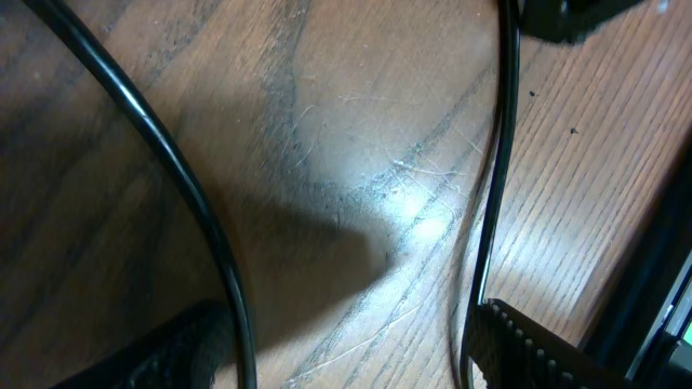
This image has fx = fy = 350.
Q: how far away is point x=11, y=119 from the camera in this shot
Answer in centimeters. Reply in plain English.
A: Seen from the camera, point x=11, y=119 lies at a depth of 7.1 cm.
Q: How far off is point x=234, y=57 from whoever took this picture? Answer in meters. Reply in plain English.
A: Measured from the camera, point x=234, y=57 is 0.086 m away.
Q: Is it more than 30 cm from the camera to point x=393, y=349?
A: no
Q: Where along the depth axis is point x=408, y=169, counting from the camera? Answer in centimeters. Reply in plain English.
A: The camera is separated from point x=408, y=169 by 11.2 cm.
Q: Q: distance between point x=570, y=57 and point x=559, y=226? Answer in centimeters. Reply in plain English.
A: Measured in 3D, the distance from point x=570, y=57 to point x=559, y=226 is 6.7 cm.
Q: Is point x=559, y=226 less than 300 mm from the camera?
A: yes
